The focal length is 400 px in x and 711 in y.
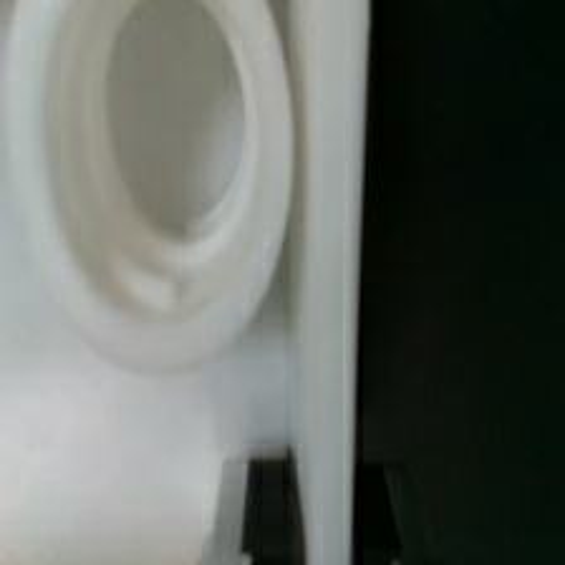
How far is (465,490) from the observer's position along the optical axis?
4.38 inches
